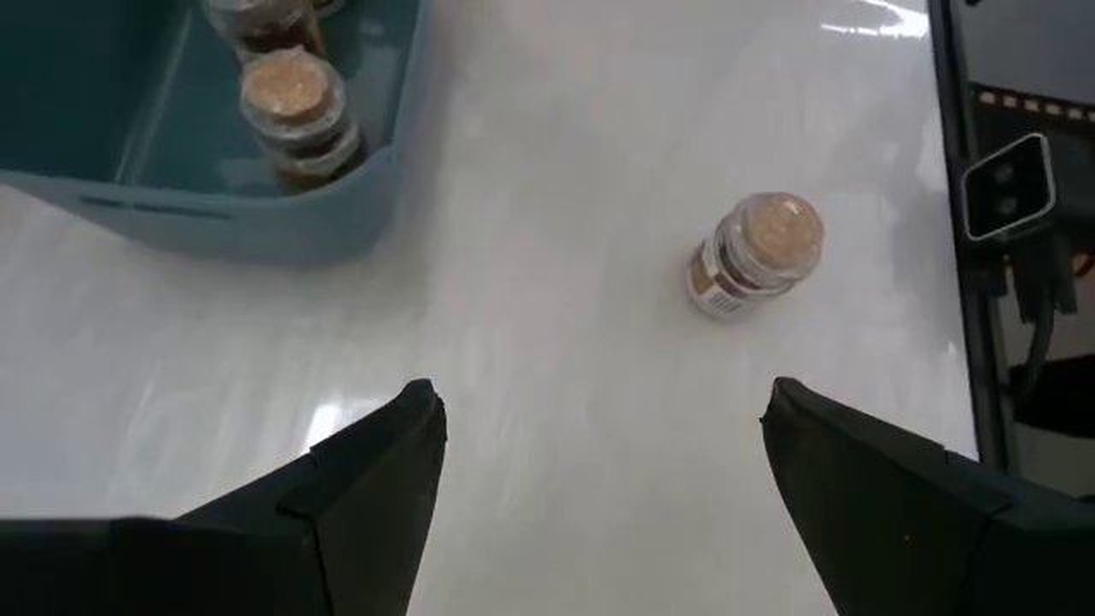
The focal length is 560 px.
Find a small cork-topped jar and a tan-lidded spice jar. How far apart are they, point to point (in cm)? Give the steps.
Small cork-topped jar: at (758, 255), depth ≈ 20.8 cm
Tan-lidded spice jar: at (264, 26), depth ≈ 22.3 cm
Difference in the image plane ≈ 21.7 cm
Depth difference = 22.3 − 20.8 = 1.5 cm
Total distance = √(difference in the image plane² + depth difference²) = √(21.7² + 1.5²) = 21.8 cm
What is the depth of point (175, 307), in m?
0.228
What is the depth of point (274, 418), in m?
0.218
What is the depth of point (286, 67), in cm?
19.1
